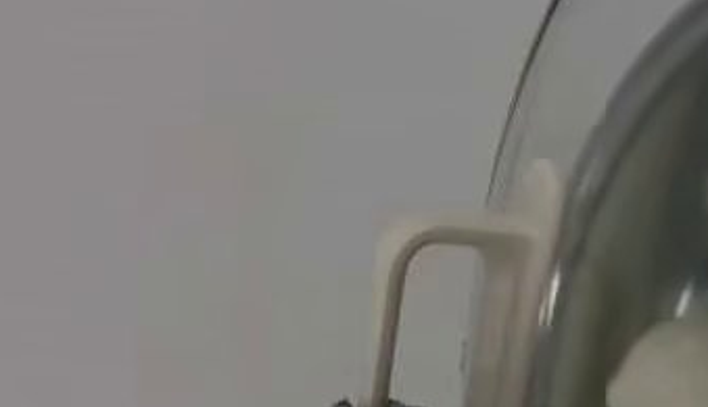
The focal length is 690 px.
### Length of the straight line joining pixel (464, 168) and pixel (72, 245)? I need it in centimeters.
27 cm.

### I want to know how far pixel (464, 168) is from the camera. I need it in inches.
19 in.

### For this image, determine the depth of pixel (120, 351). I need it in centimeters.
47 cm.

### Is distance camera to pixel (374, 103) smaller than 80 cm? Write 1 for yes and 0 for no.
1

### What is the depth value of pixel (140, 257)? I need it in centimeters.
46 cm.

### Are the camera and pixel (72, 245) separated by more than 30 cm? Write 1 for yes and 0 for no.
1

